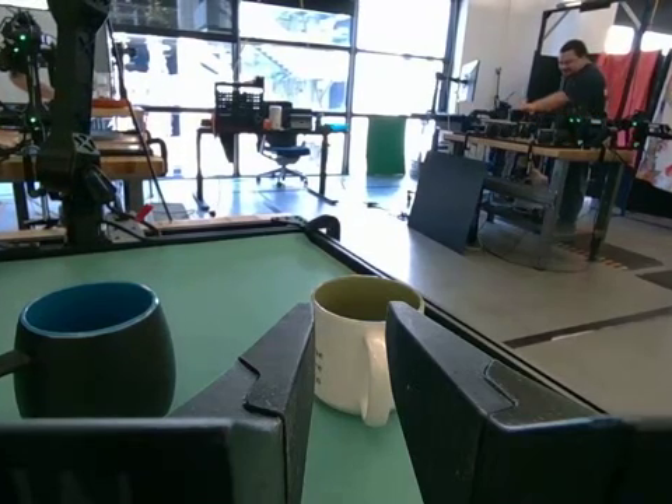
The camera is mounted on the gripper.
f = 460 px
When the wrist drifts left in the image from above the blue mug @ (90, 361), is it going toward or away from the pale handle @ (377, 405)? Away from
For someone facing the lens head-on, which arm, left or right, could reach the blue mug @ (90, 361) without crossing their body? Right
